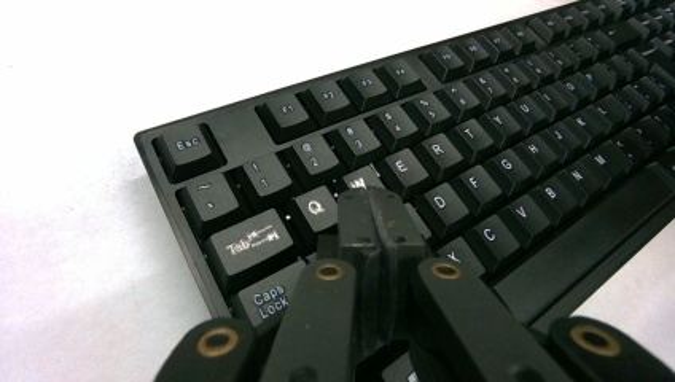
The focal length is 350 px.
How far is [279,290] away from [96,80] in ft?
0.413

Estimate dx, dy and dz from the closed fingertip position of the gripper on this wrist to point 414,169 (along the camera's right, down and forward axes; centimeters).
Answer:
(1.9, -1.6, 1.6)

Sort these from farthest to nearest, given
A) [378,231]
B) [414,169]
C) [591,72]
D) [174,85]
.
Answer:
[591,72] → [174,85] → [414,169] → [378,231]

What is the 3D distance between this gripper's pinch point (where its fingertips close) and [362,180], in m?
0.015

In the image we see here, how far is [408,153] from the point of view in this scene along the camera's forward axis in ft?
0.436

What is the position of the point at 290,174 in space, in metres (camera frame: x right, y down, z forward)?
(-0.016, -0.006, 0.121)

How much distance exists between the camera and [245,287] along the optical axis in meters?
0.104

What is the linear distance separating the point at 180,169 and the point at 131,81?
6.9 cm

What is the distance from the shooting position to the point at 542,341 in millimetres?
57

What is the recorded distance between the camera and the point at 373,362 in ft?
0.277

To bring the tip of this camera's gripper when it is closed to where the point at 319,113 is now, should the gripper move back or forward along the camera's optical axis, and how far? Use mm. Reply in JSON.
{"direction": "forward", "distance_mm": 21}

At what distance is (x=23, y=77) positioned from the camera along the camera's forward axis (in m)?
0.142

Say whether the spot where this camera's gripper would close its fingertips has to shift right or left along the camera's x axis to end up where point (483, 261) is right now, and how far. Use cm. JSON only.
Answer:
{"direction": "right", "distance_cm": 4.2}

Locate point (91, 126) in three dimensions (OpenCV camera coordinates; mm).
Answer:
(-98, -26, 137)

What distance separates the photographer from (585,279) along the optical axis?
128 millimetres

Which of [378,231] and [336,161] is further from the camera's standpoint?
[336,161]

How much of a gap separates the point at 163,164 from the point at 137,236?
27mm

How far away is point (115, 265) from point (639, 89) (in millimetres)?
260

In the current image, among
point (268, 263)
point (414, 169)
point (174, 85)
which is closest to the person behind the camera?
point (268, 263)

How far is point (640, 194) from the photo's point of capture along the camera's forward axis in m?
0.150

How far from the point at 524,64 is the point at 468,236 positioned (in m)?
0.109

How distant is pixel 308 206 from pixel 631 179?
0.149m

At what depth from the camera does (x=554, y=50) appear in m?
0.187

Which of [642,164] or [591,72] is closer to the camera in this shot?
[642,164]

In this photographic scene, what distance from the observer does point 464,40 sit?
17.6 cm

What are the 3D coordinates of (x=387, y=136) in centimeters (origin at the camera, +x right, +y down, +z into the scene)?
(2.0, -2.2, 13.6)

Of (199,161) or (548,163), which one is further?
(548,163)
